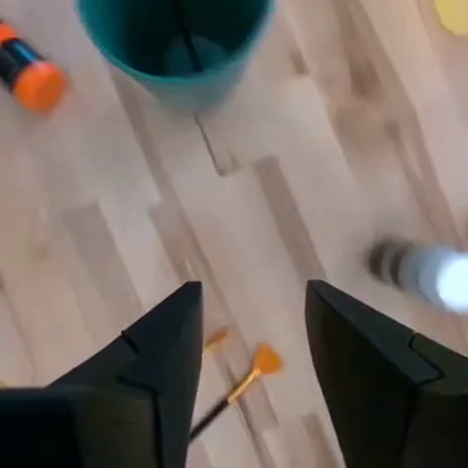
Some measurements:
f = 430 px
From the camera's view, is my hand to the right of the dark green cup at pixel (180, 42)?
yes
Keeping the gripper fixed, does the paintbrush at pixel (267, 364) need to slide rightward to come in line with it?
no
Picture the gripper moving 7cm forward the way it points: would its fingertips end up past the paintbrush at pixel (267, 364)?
no
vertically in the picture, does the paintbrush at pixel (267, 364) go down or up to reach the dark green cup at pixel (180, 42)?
up
